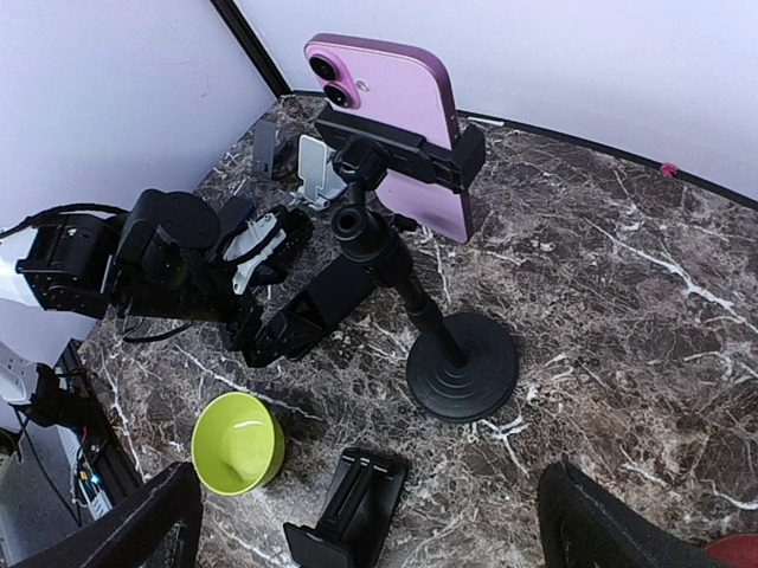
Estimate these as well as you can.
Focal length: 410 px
Straight-line range from the fingertips to the pink phone: 14.7 cm.
Distance from the claw tips to the tall black phone stand at pixel (462,367) is estimated at 29.2 cm.
